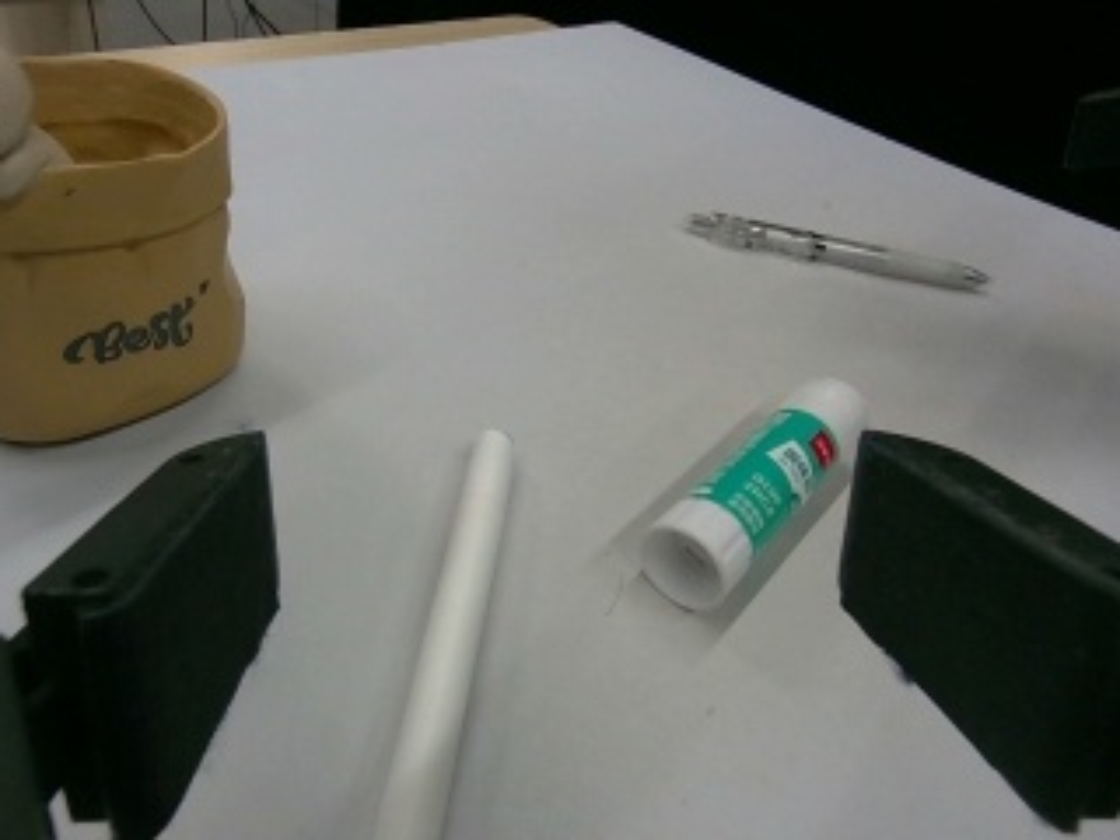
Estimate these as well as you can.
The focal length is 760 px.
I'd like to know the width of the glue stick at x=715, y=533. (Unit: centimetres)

2.2 cm

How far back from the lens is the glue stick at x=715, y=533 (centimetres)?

18.7 cm

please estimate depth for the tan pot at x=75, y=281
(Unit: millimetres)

176 mm

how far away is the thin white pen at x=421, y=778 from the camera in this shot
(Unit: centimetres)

14.9 cm

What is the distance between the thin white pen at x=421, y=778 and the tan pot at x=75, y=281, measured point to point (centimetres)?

13.6 cm

